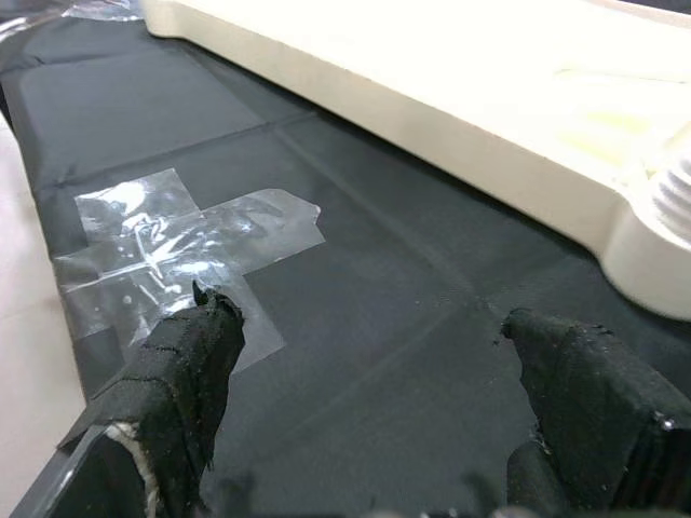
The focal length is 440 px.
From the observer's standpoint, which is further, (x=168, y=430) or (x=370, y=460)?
(x=370, y=460)

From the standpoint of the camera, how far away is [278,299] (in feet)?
0.627

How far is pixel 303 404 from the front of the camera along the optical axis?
0.514 feet

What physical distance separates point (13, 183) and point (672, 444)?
1.072ft

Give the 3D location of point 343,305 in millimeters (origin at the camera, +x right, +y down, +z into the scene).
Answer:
(-3, 21, 190)

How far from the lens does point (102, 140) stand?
0.282 metres

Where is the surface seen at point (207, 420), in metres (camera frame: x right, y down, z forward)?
(-0.026, 0.030, 0.081)

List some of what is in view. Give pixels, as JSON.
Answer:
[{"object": "clear plastic wrapper", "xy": [178, 243]}]

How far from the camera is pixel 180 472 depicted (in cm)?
7.1

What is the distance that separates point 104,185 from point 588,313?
0.257 m

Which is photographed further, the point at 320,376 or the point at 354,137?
the point at 354,137

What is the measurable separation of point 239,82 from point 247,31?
0.038 m

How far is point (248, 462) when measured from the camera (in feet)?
0.464

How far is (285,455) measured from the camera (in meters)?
0.144

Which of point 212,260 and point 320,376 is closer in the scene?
point 320,376

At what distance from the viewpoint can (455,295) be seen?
7.69 inches

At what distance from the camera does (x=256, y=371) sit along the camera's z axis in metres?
0.166

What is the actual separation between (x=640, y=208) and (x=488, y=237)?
66 millimetres
